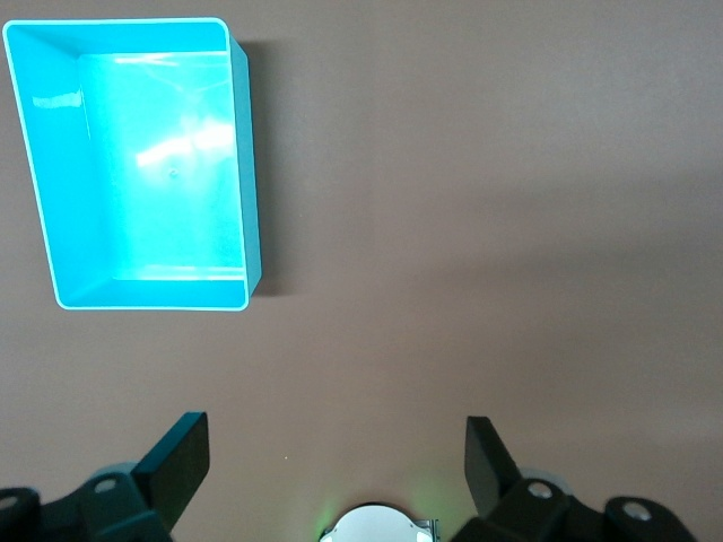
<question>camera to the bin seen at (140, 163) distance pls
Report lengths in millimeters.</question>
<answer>595</answer>
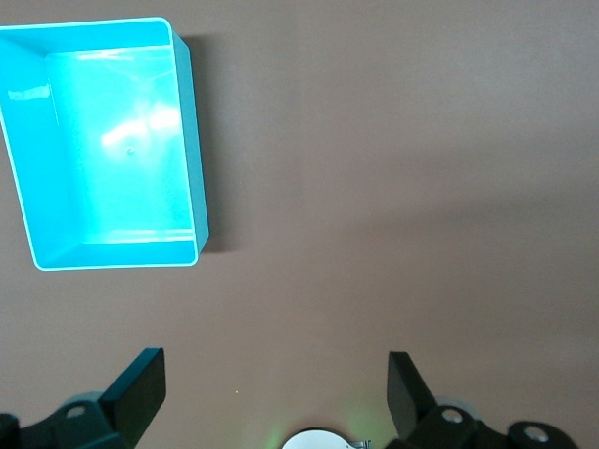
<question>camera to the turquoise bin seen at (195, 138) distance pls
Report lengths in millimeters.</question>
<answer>583</answer>
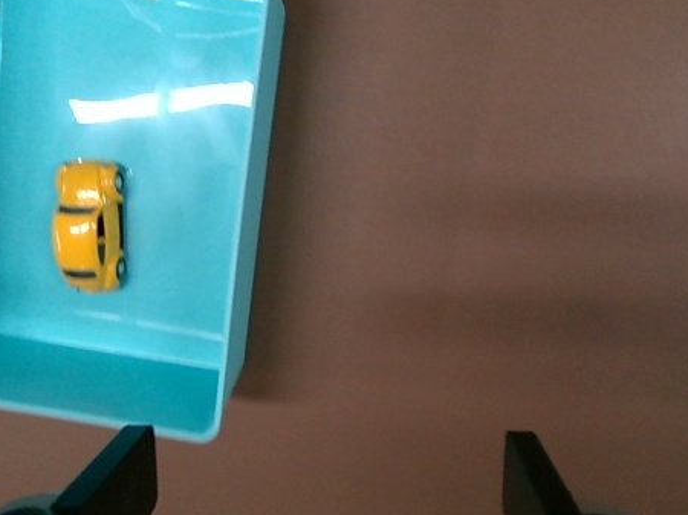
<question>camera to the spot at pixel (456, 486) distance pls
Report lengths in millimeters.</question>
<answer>510</answer>
